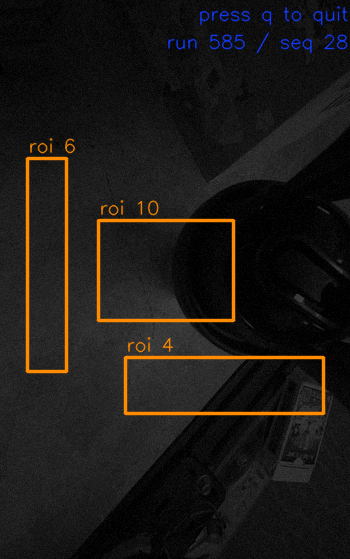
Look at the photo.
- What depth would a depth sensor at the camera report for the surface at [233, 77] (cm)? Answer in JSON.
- {"value_cm": 14.4}
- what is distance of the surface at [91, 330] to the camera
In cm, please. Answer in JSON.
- {"value_cm": 17.7}
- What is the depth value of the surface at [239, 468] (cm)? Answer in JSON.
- {"value_cm": 21.8}
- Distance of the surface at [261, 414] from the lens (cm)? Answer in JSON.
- {"value_cm": 23.1}
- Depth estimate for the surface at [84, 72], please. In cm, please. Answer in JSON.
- {"value_cm": 18.2}
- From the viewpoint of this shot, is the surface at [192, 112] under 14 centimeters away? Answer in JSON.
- {"value": false}
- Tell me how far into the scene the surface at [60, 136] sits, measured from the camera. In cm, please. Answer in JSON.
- {"value_cm": 17.4}
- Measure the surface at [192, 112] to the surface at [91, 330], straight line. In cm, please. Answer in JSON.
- {"value_cm": 22.2}
